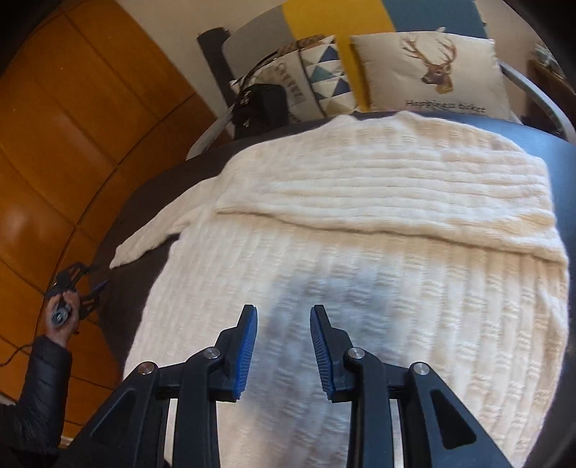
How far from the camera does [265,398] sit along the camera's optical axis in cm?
13.6

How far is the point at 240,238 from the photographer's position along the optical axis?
9.28 inches

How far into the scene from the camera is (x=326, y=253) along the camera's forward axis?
0.594 feet

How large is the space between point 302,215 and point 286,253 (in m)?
0.039

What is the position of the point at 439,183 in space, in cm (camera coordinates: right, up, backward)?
(14.1, 6.0, -15.7)

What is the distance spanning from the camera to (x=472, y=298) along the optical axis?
10.3cm

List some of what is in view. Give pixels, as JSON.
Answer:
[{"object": "dark sleeve", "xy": [43, 382]}]

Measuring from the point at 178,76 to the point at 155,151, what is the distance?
58.8 centimetres

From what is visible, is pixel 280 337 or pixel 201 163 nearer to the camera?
pixel 280 337

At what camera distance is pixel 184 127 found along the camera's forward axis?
44.29 inches

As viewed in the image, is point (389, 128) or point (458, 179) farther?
point (389, 128)

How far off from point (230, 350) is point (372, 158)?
0.224 m

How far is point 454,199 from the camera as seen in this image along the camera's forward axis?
0.464 ft

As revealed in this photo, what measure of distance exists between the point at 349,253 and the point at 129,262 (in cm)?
49.5

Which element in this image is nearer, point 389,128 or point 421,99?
point 389,128

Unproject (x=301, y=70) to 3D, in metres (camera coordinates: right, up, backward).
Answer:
(0.062, 0.606, -0.567)

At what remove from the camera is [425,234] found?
145 mm

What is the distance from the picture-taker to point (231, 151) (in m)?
0.455
